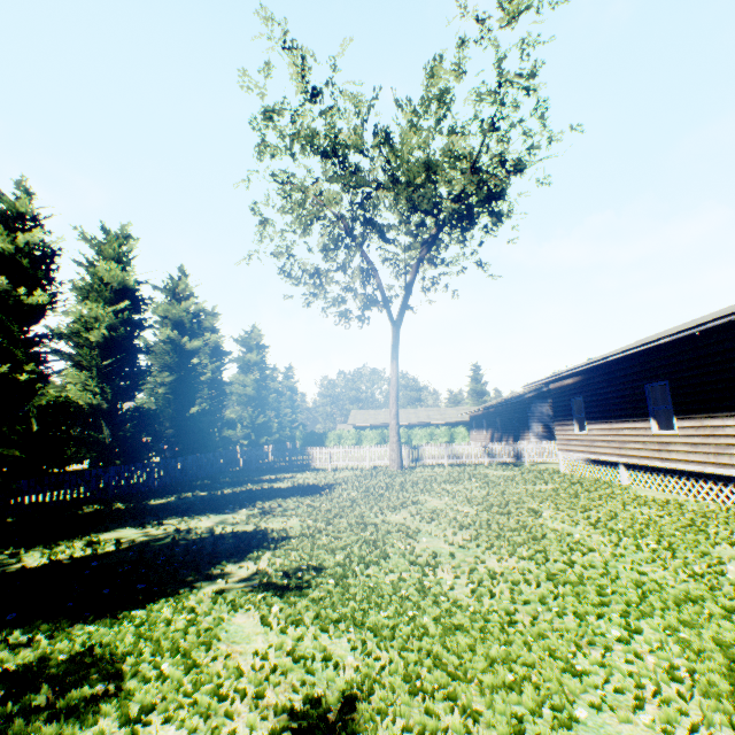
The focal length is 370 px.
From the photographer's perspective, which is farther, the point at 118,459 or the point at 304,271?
the point at 304,271

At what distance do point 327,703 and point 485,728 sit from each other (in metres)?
1.23

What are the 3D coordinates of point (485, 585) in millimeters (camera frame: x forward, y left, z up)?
(5051, -1618, -2991)

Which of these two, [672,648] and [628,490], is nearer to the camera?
[672,648]

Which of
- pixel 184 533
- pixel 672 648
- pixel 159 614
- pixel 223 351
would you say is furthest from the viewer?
pixel 223 351

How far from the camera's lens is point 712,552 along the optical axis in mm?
6191

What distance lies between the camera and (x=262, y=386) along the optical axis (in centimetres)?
3738

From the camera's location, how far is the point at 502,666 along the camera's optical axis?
11.0 ft

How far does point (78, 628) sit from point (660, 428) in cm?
2287

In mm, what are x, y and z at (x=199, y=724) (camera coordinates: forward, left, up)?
(2820, 1291, -2737)

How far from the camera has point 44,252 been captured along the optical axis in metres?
12.7

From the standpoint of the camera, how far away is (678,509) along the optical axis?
9297mm

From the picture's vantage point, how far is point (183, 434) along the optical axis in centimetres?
2064

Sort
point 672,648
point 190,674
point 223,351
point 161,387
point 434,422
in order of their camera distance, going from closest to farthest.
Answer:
point 190,674 < point 672,648 < point 161,387 < point 223,351 < point 434,422

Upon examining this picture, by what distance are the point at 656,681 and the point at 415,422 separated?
48022 mm

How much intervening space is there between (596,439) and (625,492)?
3754 mm

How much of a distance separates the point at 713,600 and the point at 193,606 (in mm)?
6372

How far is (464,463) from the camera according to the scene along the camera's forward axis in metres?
24.0

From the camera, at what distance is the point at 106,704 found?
2959 mm

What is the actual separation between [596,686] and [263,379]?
123ft

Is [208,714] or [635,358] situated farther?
[635,358]

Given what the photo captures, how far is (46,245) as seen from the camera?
12.5 metres

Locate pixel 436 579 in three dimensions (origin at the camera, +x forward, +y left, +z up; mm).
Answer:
(5285, -999, -3047)
